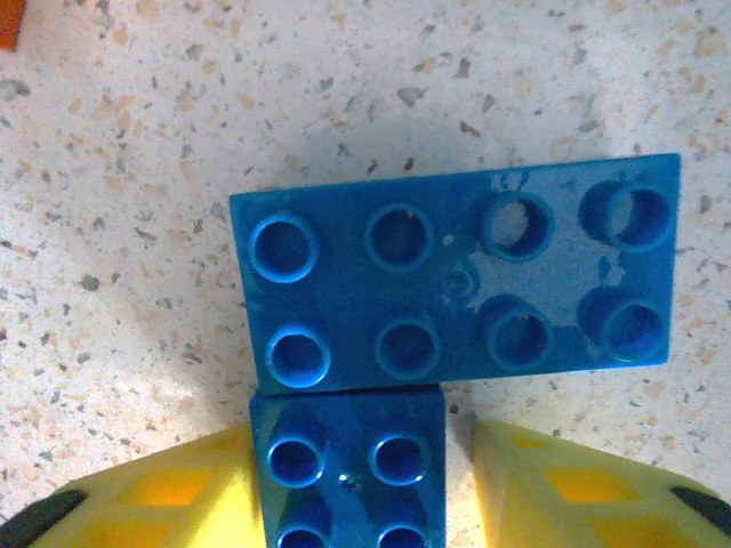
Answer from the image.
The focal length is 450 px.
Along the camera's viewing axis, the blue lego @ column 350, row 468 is 7.4 centimeters out.
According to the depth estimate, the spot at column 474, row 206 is 6.4 centimeters from the camera.
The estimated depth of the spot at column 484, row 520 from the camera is 8.8 centimeters.
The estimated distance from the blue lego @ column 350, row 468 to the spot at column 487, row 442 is 2.8 centimeters.
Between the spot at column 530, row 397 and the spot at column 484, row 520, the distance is 2.6 centimeters.
